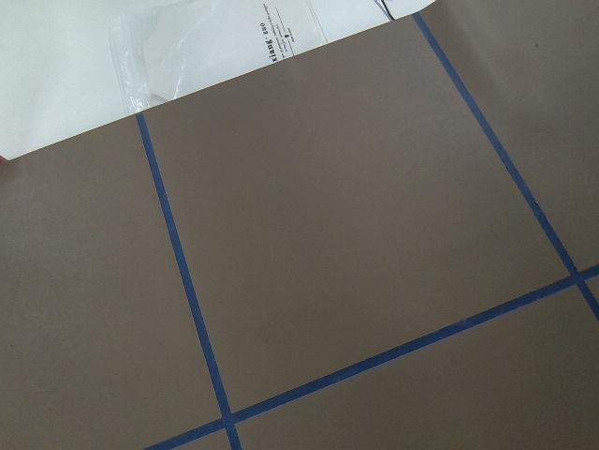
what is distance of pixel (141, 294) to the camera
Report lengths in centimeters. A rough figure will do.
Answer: Around 50 centimetres.
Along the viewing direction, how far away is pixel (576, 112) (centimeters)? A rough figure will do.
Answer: Around 53 centimetres.
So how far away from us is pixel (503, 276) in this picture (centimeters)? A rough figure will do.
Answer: Around 47 centimetres.
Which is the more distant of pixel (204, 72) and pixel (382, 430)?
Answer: Pixel (204, 72).
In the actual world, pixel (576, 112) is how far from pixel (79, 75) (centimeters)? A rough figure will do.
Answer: Around 75 centimetres.
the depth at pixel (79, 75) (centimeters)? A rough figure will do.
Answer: Around 73 centimetres.
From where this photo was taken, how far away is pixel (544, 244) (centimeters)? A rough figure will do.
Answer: Around 48 centimetres.
